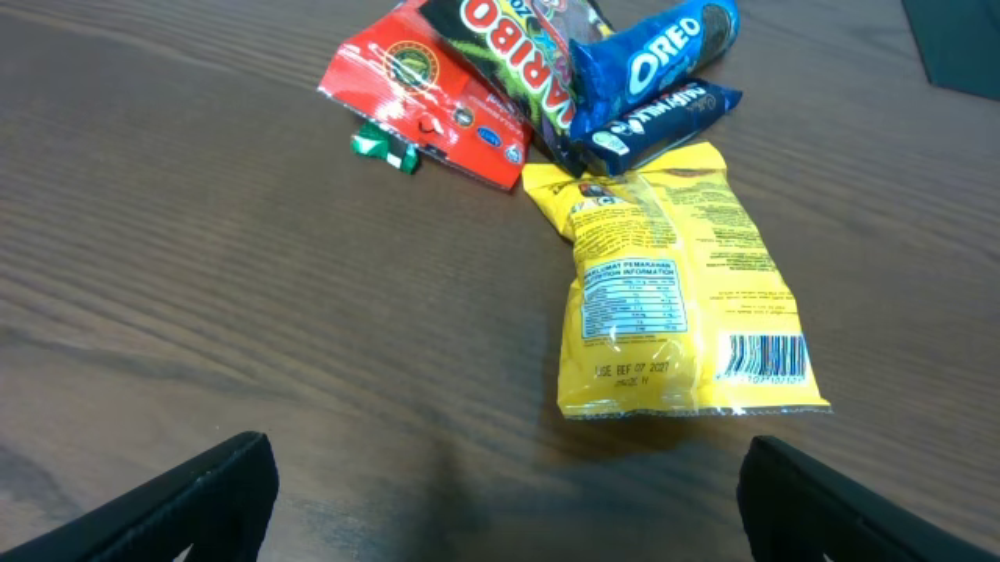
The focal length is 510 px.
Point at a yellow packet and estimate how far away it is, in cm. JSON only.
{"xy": [685, 342], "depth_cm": 19.3}
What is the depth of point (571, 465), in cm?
19.9
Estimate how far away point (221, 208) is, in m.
0.257
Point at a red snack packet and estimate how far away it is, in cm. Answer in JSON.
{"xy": [397, 78], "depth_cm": 26.3}
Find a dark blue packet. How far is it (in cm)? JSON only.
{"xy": [664, 124], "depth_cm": 28.8}
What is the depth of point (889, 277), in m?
0.269
